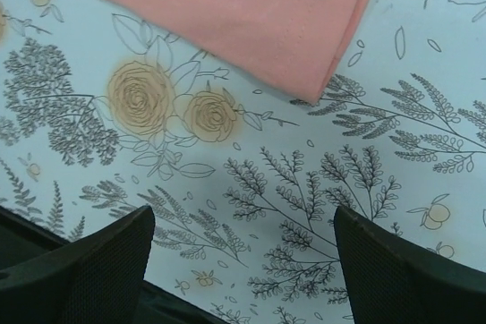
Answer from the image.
- To center the gripper on the cloth at (277, 12), go left or right? Format: JSON
- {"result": "right"}
- Along the line the hand is pointing, how far ahead of the fingertips does the cloth at (277, 12) lie (cm)? Format: JSON
- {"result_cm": 7.6}
